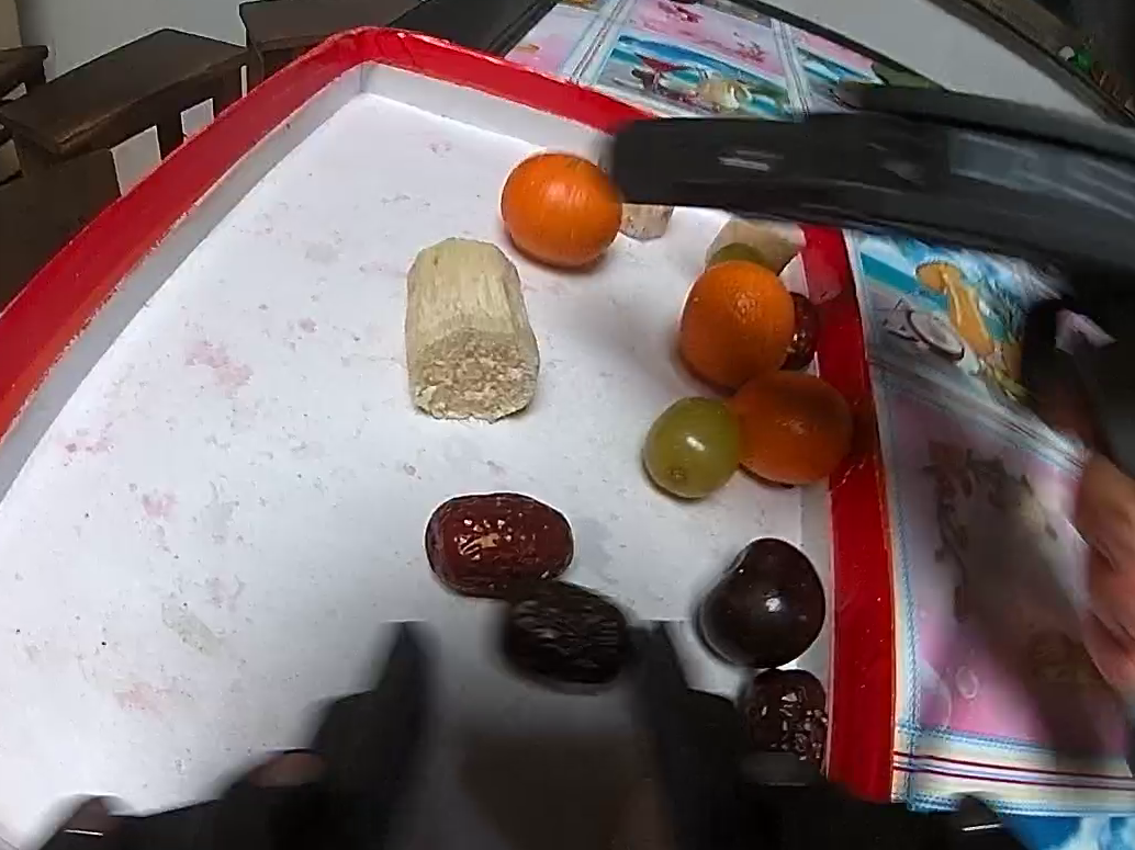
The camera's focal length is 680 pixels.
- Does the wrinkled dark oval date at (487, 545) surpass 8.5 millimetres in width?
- yes
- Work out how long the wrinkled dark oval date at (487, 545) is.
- 30 millimetres
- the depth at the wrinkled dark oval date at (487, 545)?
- 131 millimetres
